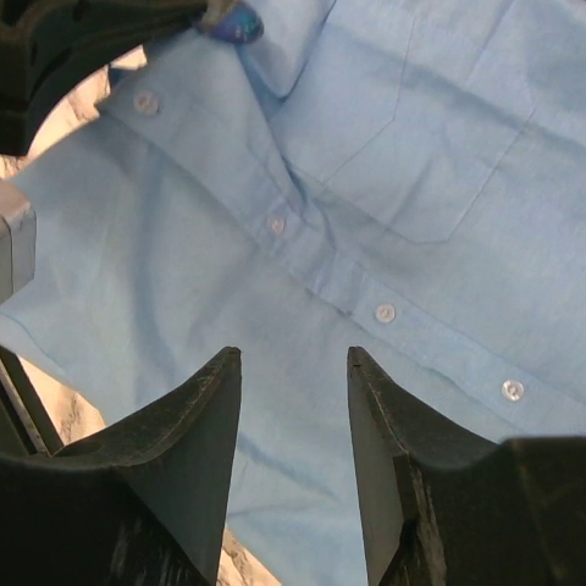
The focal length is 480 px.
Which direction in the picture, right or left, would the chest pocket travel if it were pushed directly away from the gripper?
right
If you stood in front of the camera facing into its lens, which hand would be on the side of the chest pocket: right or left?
left
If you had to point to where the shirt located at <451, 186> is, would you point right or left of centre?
right
